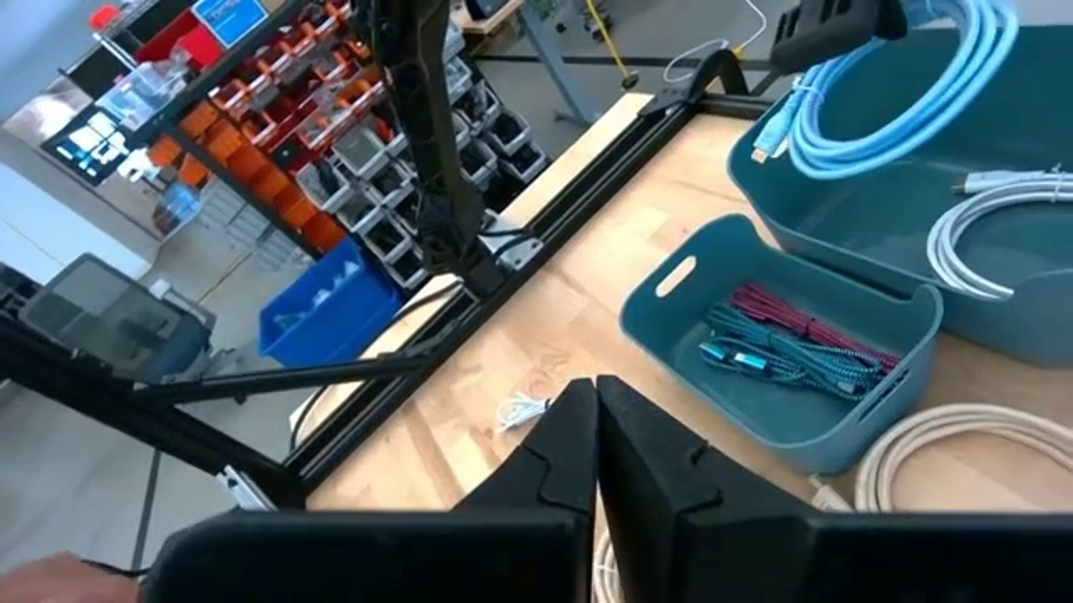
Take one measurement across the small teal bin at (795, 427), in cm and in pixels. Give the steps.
Physical size: about 20.9 cm
Opposite edges: (684, 243), (908, 411)
Size in the image = sqrt((908 - 684)^2 + (411 - 243)^2) = 280 px
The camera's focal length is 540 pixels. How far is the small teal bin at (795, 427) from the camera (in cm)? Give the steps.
Depth = focal length * physical size / size in the image = 540 * 20.9 / 280 = 40.3 cm
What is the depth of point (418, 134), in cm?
51.7
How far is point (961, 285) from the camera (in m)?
0.372
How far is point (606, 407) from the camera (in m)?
0.089
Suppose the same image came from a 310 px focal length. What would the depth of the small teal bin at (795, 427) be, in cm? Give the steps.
Depth = focal length * physical size / size in the image = 310 * 20.9 / 280 = 23.1 cm
